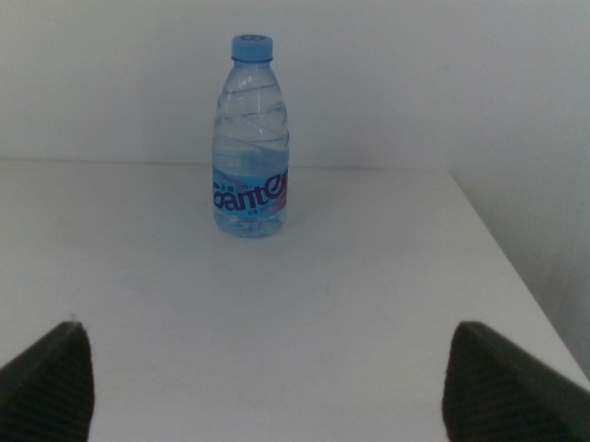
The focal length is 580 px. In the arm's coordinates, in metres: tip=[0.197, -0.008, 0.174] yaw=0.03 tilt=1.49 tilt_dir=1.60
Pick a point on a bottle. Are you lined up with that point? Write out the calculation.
Bottle: at (252, 135)
Where the gripper would land, going straight down: below the picture
Error right in the picture ≈ 0.005 m
Error up in the picture ≈ 0.363 m
Picture right, in the arm's axes = (cos(yaw), sin(yaw)) = (cos(0.03), sin(0.03)) = (1.000, 0.030)
Picture up, in the arm's axes = (-sin(yaw), cos(yaw)) = (-0.030, 1.000)
Move = error right × picture right + error up × picture up = 0.005 × (1.000, 0.030) + 0.363 × (-0.030, 1.000) = (-0.006, 0.363) m
New position = tip + move = (0.197, -0.008) + (-0.006, 0.363) = (0.191, 0.355) m
Distance to move = √((-0.006)² + 0.363²) = 0.363 m
Lined up (within 0.02 m)? 0.363 ≥ 0.02, so no
